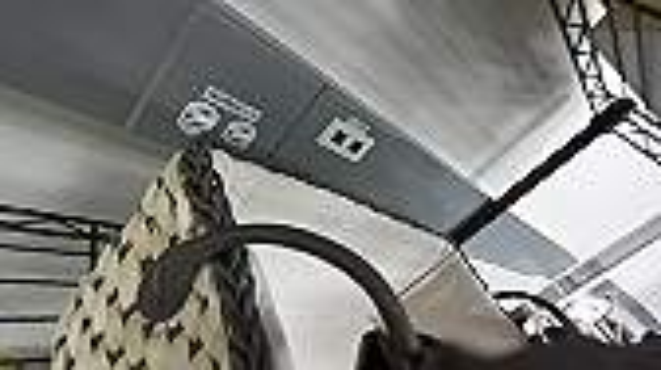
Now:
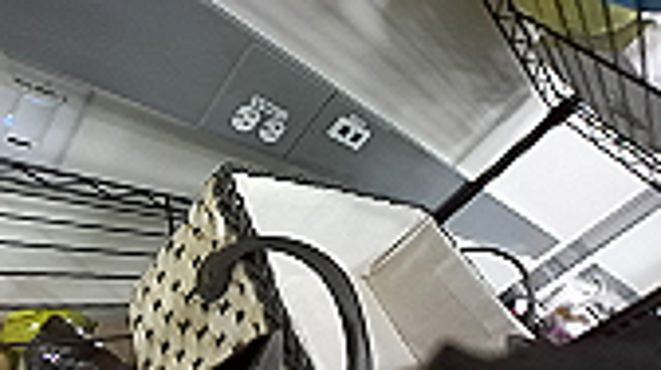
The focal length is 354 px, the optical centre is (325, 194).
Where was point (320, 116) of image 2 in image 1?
[306, 117]
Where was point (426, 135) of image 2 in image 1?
[442, 144]
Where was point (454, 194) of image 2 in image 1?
[472, 214]
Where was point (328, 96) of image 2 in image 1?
[317, 90]
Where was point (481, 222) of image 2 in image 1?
[500, 243]
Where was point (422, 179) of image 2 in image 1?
[437, 196]
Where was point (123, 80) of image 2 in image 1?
out of view
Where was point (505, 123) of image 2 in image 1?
[537, 131]
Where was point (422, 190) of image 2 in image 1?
[438, 210]
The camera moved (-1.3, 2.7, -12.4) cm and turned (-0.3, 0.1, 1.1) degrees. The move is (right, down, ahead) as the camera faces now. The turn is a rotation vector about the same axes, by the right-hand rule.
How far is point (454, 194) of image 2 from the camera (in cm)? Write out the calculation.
In image 1: (472, 214)
Lens distortion: small
Without the rotation = (472, 214) rotated by (0.3, -0.1, -1.1) degrees = (472, 209)
Parallax in x = 472 - 454 = 18 px
Pixels from centre = 472 - 325 = 147 px
Depth = (focal length * move right - pixels from centre * move ahead) / parallax = (354 * (-1.3) - 147 * (-12.4)) / 18 = (-460.2 - (-1822.8)) / 18 = 1362.6 / 18 = 75.7 cm
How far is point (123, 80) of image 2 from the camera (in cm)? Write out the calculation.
In image 1: out of view, so can't triangulate
Depth ≈ 33.6 cm
